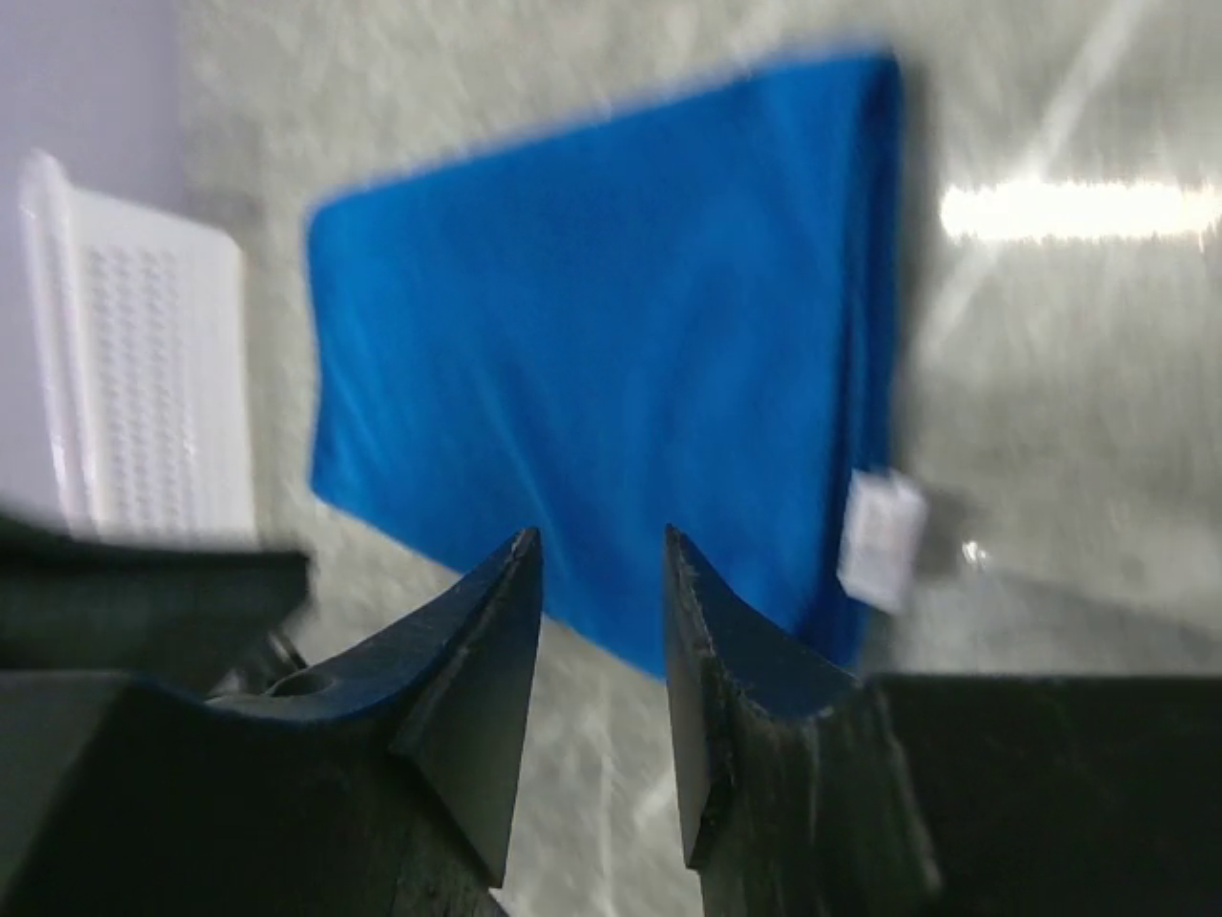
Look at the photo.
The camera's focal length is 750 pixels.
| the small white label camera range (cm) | 15.9 |
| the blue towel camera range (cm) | 22.3 |
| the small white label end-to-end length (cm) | 2.9 |
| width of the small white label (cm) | 1.5 |
